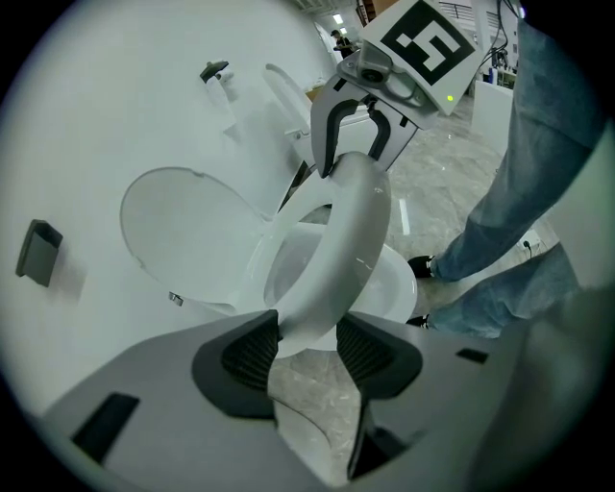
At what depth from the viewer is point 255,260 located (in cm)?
48.2

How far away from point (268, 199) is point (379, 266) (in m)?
0.89

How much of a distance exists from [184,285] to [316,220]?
2.864 feet

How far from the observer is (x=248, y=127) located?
76.0cm

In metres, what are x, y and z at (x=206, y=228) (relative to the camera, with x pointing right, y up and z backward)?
(-0.297, 0.045, -0.376)

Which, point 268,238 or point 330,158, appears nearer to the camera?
point 330,158

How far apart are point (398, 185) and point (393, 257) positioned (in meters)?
0.83

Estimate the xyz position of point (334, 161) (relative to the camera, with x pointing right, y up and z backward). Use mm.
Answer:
(34, 100, -162)

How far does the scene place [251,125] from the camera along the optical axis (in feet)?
2.55

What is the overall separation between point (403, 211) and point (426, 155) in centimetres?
72.1

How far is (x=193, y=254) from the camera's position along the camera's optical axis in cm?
34.5

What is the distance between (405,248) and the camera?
67.7 cm

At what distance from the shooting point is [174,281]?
29.3 centimetres

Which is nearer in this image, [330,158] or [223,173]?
[330,158]

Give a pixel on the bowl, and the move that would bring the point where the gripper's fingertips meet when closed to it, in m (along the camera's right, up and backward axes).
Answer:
(388, 288), offset (0.187, -0.055, -0.199)

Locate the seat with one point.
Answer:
[352,239]

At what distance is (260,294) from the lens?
0.42m

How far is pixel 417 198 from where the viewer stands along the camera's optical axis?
778 mm
